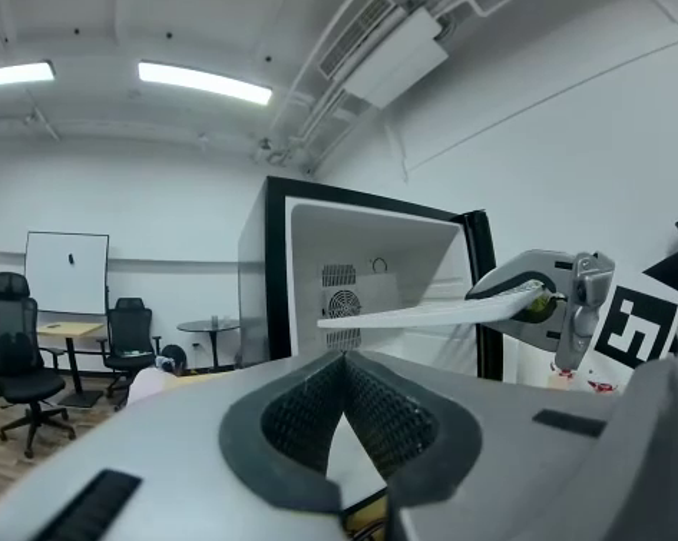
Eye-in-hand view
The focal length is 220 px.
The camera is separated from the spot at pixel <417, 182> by 1.86 metres.
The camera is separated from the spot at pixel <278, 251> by 0.21 metres.
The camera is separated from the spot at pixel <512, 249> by 1.26 metres.
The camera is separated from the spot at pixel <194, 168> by 2.37 metres.
